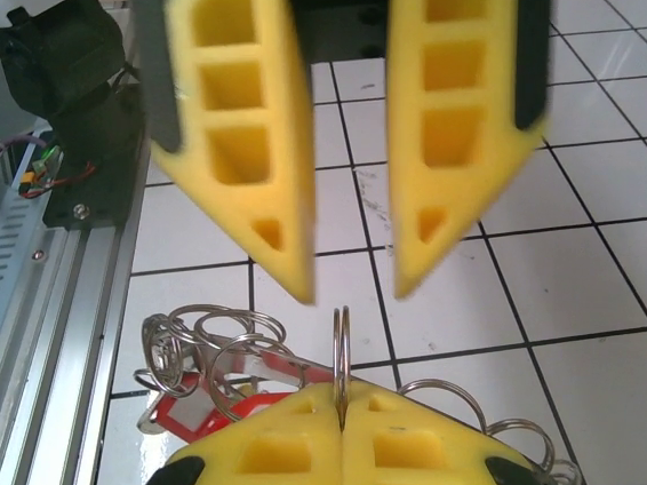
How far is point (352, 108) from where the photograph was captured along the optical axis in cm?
49.0

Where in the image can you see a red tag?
(197, 405)

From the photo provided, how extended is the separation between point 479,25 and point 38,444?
1.145 ft

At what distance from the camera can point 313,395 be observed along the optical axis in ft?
0.276

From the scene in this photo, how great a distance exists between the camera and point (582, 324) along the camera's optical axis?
33.3 centimetres

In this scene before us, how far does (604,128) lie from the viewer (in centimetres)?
46.2

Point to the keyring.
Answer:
(342, 348)

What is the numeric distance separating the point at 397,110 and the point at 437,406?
26.8 cm

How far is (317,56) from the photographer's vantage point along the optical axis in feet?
0.428

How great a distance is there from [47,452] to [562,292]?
1.258 ft

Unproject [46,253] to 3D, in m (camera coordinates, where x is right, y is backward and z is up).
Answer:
(-0.234, -0.383, -0.009)

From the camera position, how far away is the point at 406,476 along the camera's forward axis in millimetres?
59

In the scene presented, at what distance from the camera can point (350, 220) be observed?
15.64 inches

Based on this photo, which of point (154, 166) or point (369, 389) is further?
point (154, 166)

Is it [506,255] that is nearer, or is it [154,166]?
[506,255]

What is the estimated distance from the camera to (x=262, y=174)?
3.62 inches

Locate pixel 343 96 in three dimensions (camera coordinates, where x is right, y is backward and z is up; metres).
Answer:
(0.023, -0.503, 0.162)

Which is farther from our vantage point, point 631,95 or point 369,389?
point 631,95

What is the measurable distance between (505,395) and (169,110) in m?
0.299
